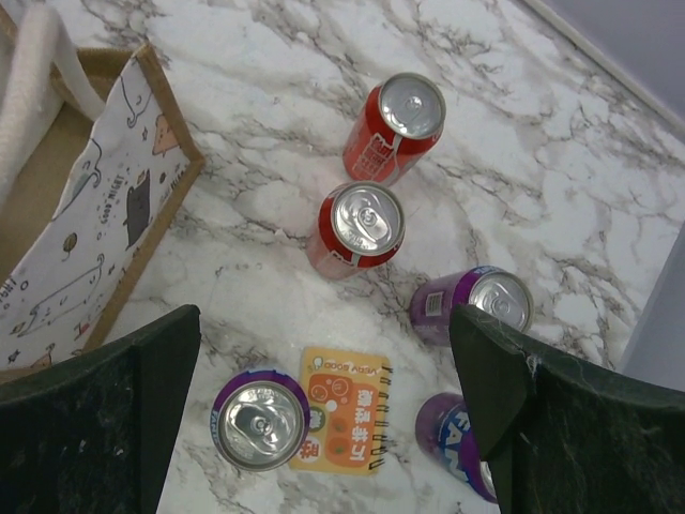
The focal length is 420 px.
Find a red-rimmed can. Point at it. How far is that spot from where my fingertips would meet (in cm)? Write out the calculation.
Where the fingertips would meet: pixel (325, 310), depth ≈ 14.9 cm
Red-rimmed can: pixel (358, 235), depth ≈ 29.3 cm
Ahead = object depth − fingertip depth = 29.3 − 14.9 = 14.4 cm
Right of the fingertips ≈ 1.6 cm
Down from the fingertips ≈ -3.5 cm
Straight-line distance = √(ahead² + right² + down²) = √(14.4² + 1.6² + (-3.5)²) = 14.9 cm
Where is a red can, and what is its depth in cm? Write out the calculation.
Pixel: (400, 122)
Edges: (360, 113), (430, 148)
Apparent span = √((430 − 360)² + (148 − 113)²) = 78 px
Actual span ≈ 6.1 cm
Distance from the camera = focal length × actual span ÷ apparent span = 420 × 6.1 ÷ 78 = 32.8 cm
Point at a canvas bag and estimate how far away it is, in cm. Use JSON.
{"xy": [89, 206], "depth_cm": 24.2}
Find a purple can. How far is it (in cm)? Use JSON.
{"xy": [488, 288], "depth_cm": 30.7}
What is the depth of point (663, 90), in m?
0.52
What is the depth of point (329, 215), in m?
0.29
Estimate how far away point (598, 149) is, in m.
0.49
